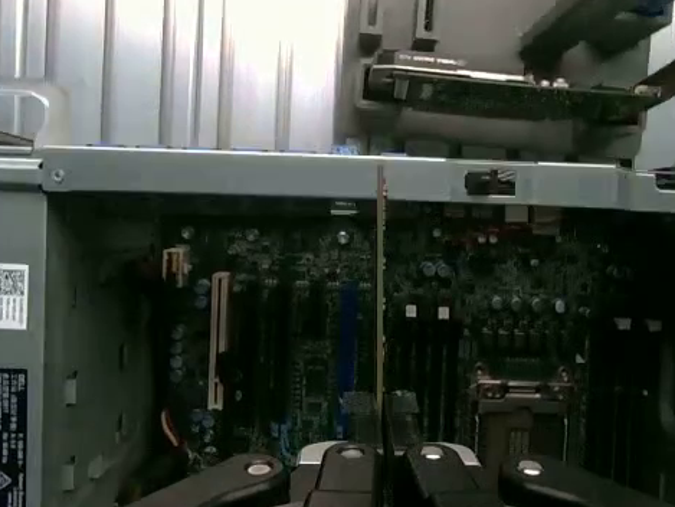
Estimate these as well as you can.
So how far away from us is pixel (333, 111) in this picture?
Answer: About 14.7 in.
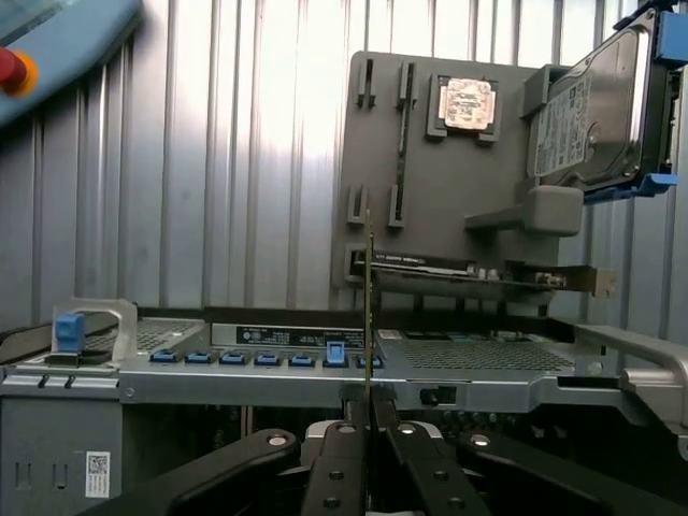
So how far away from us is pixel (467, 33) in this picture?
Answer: About 15.2 in.
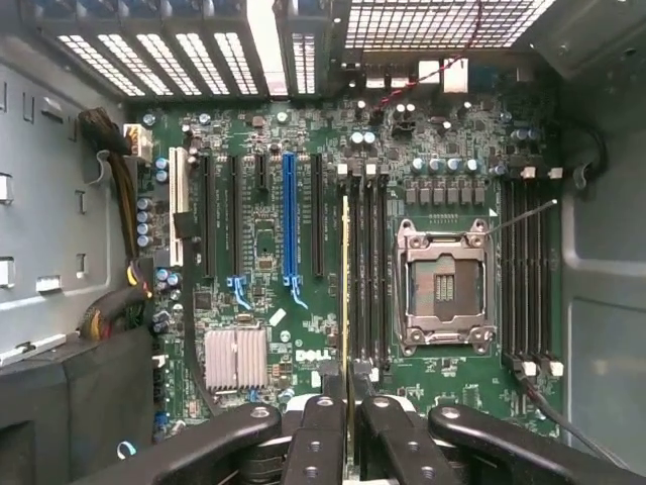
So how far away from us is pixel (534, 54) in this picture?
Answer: About 10.6 in.
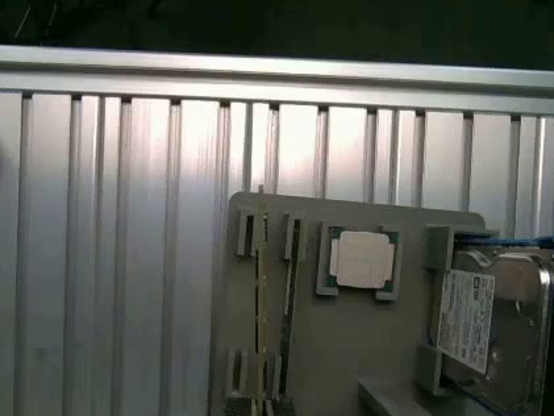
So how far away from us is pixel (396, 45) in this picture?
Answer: About 50.3 in.
